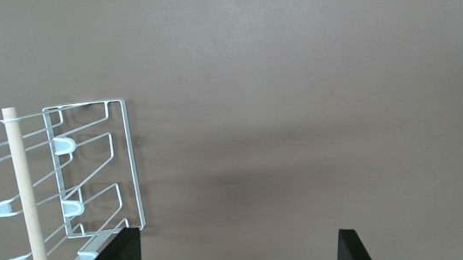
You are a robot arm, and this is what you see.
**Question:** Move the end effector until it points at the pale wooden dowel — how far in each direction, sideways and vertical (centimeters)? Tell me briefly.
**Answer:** Go 27.1 cm to the left and 0.8 cm up.

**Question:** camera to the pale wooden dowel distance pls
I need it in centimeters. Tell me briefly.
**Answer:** The pale wooden dowel sits about 37.6 cm away.

